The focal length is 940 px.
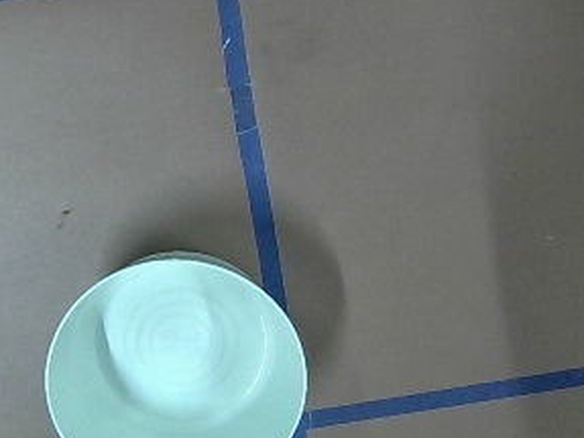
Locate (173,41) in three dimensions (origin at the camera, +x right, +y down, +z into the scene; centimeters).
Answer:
(-5.5, -8.2, 42.9)

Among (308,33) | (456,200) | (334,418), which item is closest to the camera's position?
(308,33)

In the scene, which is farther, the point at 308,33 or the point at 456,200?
the point at 456,200

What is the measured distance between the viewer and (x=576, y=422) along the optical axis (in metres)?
0.499

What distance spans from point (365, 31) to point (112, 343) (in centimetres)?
19.6

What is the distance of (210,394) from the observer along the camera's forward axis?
1.579ft

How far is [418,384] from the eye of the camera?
487 mm

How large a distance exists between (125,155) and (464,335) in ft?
0.627

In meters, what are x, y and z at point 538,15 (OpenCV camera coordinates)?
(0.114, -0.094, 0.434)

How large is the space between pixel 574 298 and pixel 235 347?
171 millimetres

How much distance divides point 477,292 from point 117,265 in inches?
7.01

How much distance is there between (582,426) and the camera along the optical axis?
1.639ft

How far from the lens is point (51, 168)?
443 mm

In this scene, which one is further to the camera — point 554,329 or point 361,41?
point 554,329

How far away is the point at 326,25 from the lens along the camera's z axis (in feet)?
1.411

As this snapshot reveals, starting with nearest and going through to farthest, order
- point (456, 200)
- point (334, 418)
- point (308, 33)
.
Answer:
point (308, 33) < point (456, 200) < point (334, 418)

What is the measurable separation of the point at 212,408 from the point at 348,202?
0.126 meters

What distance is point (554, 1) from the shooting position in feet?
1.419

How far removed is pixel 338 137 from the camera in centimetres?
44.7

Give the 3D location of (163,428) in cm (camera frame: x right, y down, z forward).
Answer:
(-6.5, 10.5, 48.0)

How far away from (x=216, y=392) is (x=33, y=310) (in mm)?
100

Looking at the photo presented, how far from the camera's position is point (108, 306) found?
46.2 centimetres
